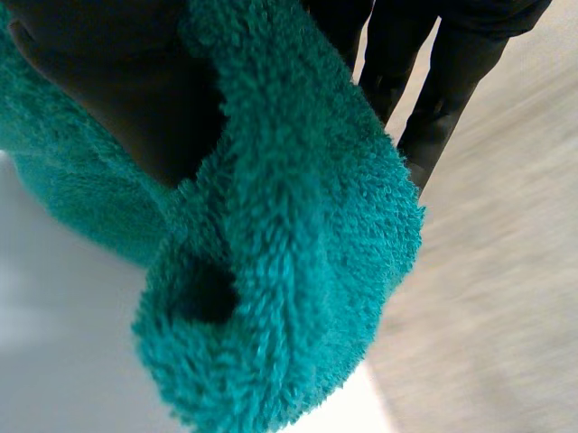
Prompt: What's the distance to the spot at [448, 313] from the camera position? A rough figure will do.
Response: Its depth is about 51 centimeters.

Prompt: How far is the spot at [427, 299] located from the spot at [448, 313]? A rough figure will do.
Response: That's roughly 3 centimeters.

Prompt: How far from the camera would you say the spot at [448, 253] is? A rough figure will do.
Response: It's 53 centimeters away.

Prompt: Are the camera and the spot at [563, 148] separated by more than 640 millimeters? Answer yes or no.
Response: no

